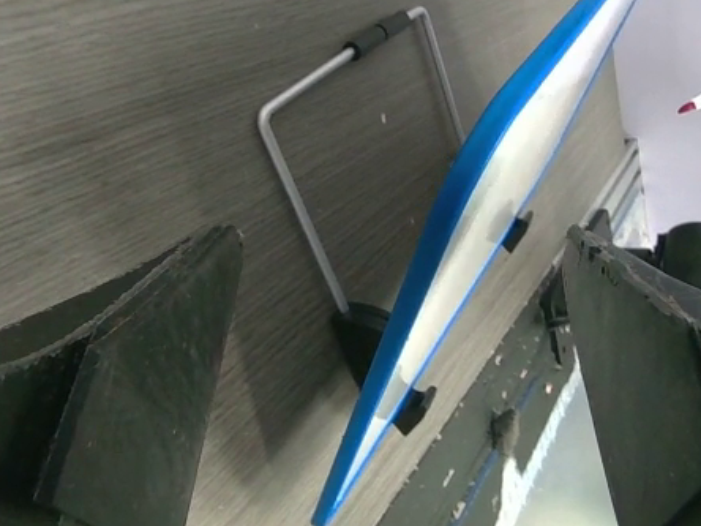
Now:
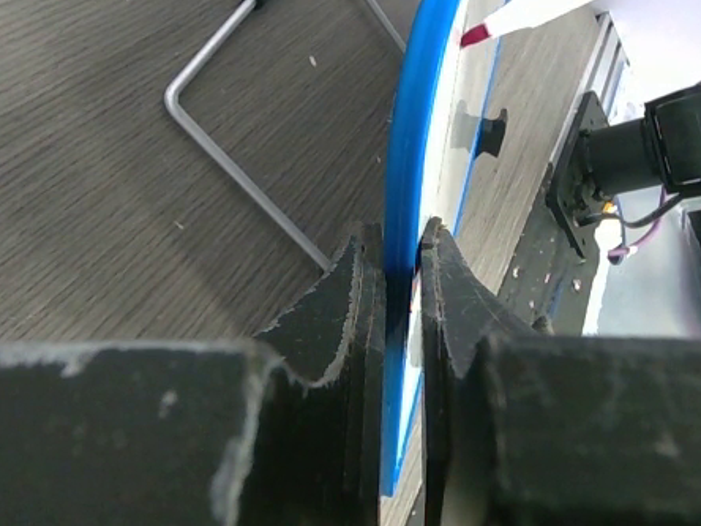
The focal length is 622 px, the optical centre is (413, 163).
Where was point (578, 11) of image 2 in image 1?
[613, 131]
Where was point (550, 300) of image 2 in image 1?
[521, 396]
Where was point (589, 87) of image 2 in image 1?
[603, 205]
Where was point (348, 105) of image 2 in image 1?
[400, 165]
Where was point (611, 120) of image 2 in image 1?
[615, 242]
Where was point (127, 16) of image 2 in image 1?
[252, 41]
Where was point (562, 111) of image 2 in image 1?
[574, 221]
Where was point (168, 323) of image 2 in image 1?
hidden
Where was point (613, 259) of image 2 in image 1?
[584, 373]
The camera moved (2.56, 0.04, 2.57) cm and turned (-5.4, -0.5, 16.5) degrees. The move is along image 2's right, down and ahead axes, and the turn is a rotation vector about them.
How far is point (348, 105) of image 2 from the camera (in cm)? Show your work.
Same point in image 1: (400, 165)
Lens distortion: small
With the camera's turn undone = (400, 165) rotated by (5.4, 0.5, -16.5) degrees = (398, 110)
Disparity in x = 398 − 348 = 50 px
Pixels from centre = 398 − 413 = -15 px
Depth = (focal length × move right − pixels from centre × move ahead) / disparity = (622 × 2.56 − (-15) × 2.57) / 50 = (1592.32 − (-38.55)) / 50 = 1630.87 / 50 = 32.6 cm
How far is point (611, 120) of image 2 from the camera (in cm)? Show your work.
Same point in image 1: (615, 242)
Lens distortion: small
With the camera's turn undone = (615, 242) rotated by (5.4, 0.5, -16.5) degrees = (626, 123)
Disparity in x = 626 − 611 = 15 px
Pixels from centre = 626 − 413 = 213 px
Depth = (focal length × move right − pixels from centre × move ahead) / disparity = (622 × 2.56 − 213 × 2.57) / 15 = (1592.32 − 547.41) / 15 = 1044.91 / 15 = 69.7 cm
